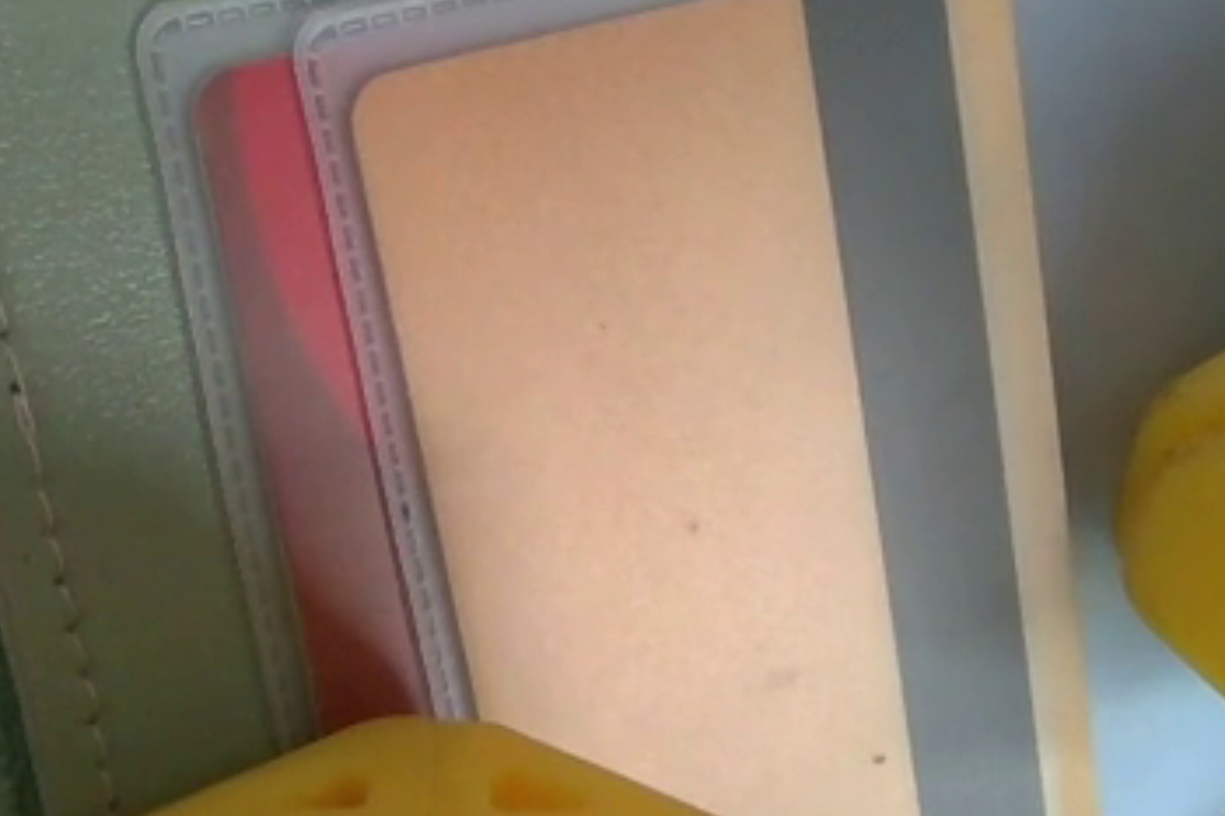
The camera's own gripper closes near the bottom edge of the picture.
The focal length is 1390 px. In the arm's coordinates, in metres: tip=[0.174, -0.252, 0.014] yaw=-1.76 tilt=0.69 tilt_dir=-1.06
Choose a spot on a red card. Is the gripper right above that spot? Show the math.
Red card: pixel (295, 383)
Going straight down, the gripper lands at: (381, 758)
Gap right in the image ~ -0.010 m
Gap up in the image ~ 0.028 m
Image right, in the arm's axes = (cos(yaw), sin(yaw)) = (cos(-1.76), sin(-1.76)) = (-0.188, -0.982)
Image up, in the arm's axes = (-sin(yaw), cos(yaw)) = (0.982, -0.188)
Move = gap right * image right + gap up * image up = -0.010 * (-0.188, -0.982) + 0.028 * (0.982, -0.188) = (0.029, 0.005) m
Goal = tip + move = (0.174, -0.252) + (0.029, 0.005) = (0.203, -0.247) m
Distance to move = sqrt(0.029**2 + 0.005**2) = 0.029 m
Lined up (within 0.02 m)? 0.029 >= 0.02, so no
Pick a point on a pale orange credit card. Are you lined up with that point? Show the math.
Pale orange credit card: pixel (663, 418)
Going straight down, the gripper lands at: (381, 758)
Gap right in the image ~ 0.018 m
Gap up in the image ~ 0.024 m
Image right, in the arm's axes = (cos(yaw), sin(yaw)) = (cos(-1.76), sin(-1.76)) = (-0.188, -0.982)
Image up, in the arm's axes = (-sin(yaw), cos(yaw)) = (0.982, -0.188)
Move = gap right * image right + gap up * image up = 0.018 * (-0.188, -0.982) + 0.024 * (0.982, -0.188) = (0.020, -0.022) m
Goal = tip + move = (0.174, -0.252) + (0.020, -0.022) = (0.194, -0.274) m
Distance to move = sqrt(0.020**2 + (-0.022)**2) = 0.030 m
Lined up (within 0.02 m)? 0.030 >= 0.02, so no
